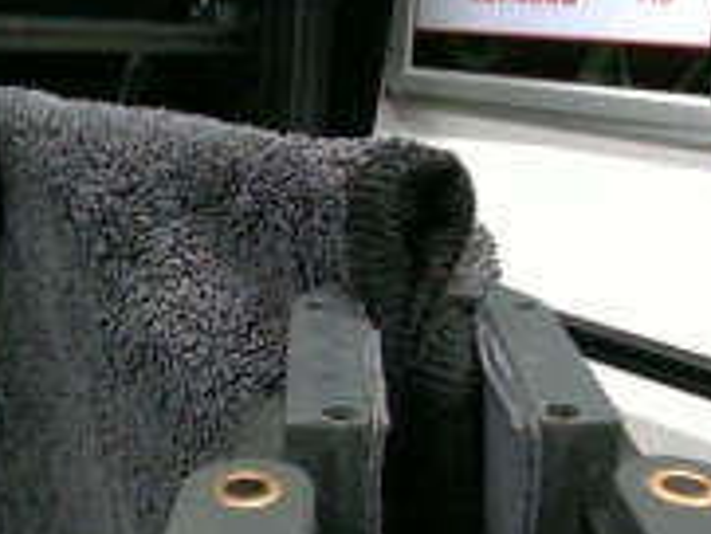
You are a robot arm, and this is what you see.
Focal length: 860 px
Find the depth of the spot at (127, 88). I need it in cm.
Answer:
It's 123.9 cm away.
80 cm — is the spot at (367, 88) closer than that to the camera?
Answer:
No.
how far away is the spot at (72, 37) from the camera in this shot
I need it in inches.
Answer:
The camera is 43.1 in from the spot at (72, 37).
